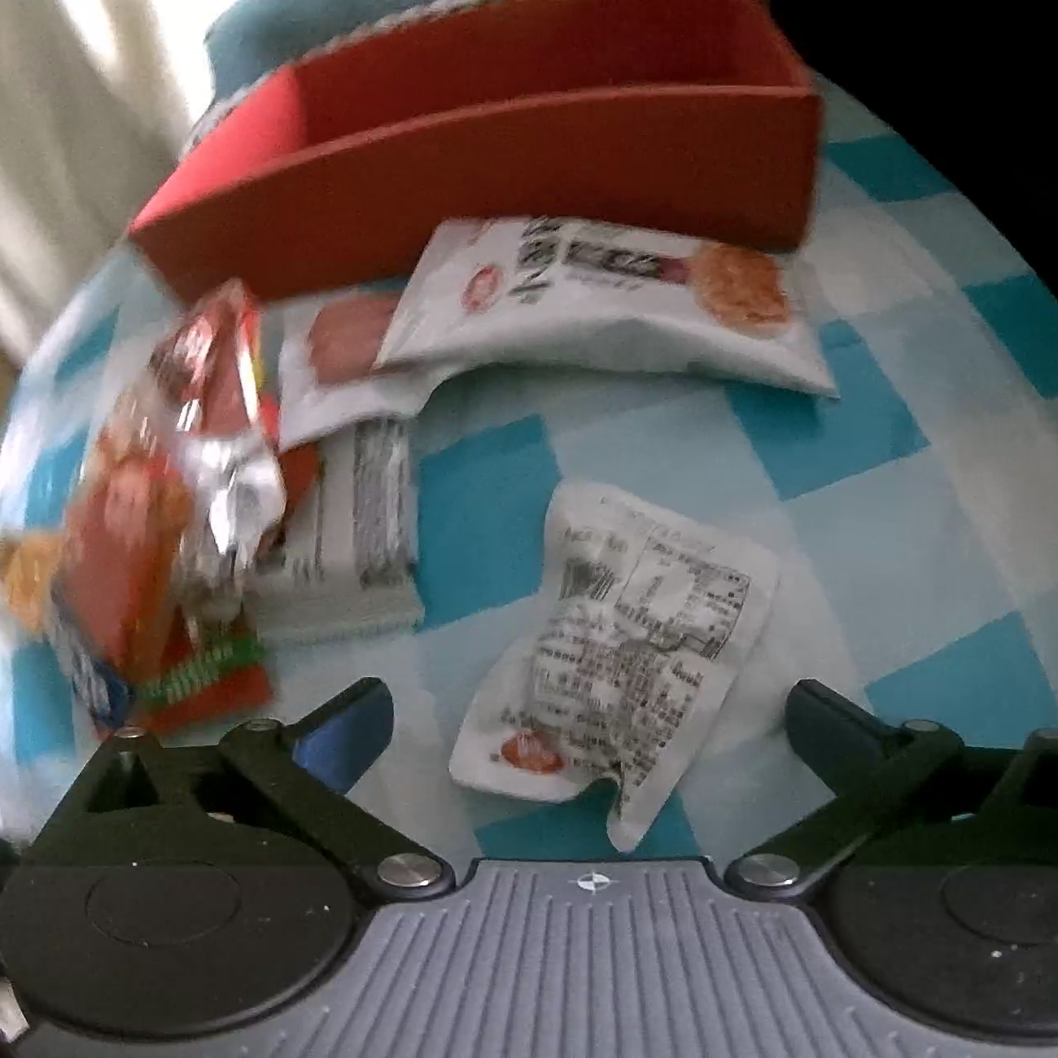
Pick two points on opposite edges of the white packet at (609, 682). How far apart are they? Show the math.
Actual size ≈ 8.1 cm
Edges: (563, 801), (676, 514)
Size in pixels = √((676 − 563)² + (801 − 514)²) = 308 px
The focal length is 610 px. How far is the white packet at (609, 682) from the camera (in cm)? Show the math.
Depth = focal length × actual size ÷ size in pixels = 610 × 8.1 ÷ 308 = 16.0 cm
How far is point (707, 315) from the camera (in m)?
0.172
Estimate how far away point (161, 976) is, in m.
0.032
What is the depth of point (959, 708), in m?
0.136
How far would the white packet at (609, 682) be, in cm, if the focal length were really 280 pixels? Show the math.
Depth = focal length × actual size ÷ size in pixels = 280 × 8.1 ÷ 308 = 7.4 cm
